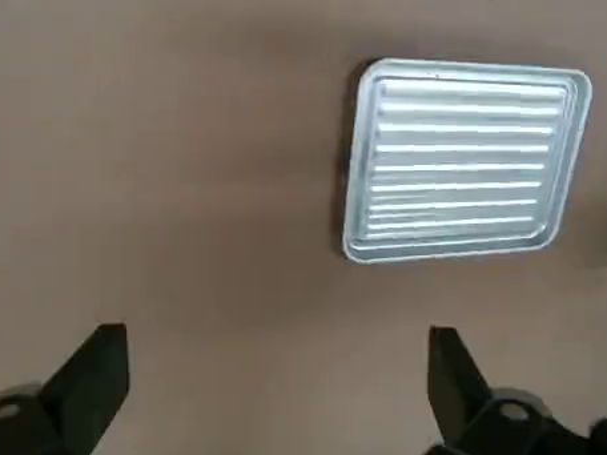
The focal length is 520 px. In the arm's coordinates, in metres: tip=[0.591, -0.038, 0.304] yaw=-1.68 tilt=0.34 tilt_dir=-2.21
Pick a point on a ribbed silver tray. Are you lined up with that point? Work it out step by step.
Ribbed silver tray: at (465, 149)
Spot straight below the gripper: (201, 127)
Gap right in the picture ≈ 0.256 m
Gap up in the picture ≈ -0.040 m
Picture right, in the arm's axes = (cos(yaw), sin(yaw)) = (cos(-1.68), sin(-1.68)) = (-0.109, -0.994)
Picture up, in the arm's axes = (-sin(yaw), cos(yaw)) = (0.994, -0.109)
Move = gap right × picture right + gap up × picture up = 0.256 × (-0.109, -0.994) + (-0.040) × (0.994, -0.109) = (-0.068, -0.250) m
New position = tip + move = (0.591, -0.038) + (-0.068, -0.250) = (0.523, -0.288) m
Distance to move = √((-0.068)² + (-0.250)²) = 0.259 m
Lined up (within 0.02 m)? 0.259 ≥ 0.02, so no
